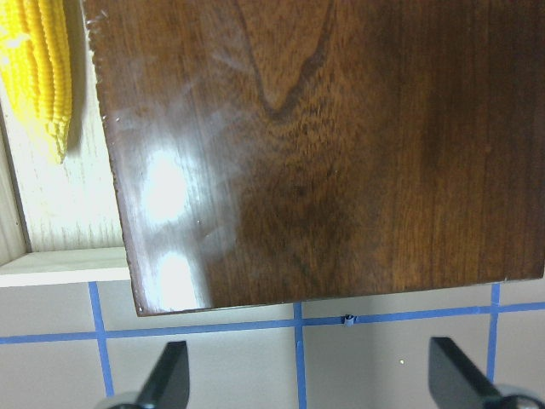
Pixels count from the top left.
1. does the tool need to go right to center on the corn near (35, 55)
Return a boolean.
false
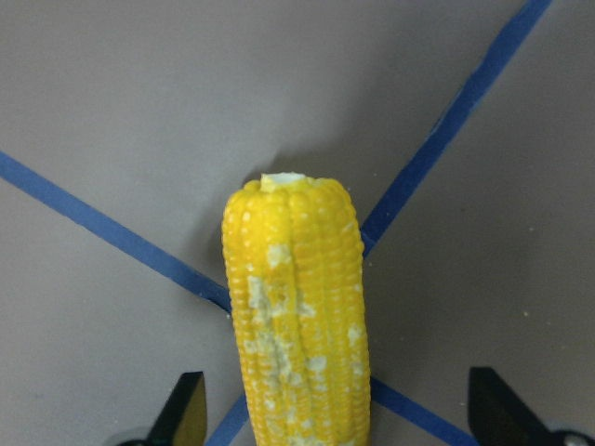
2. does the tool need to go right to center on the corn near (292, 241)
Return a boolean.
false
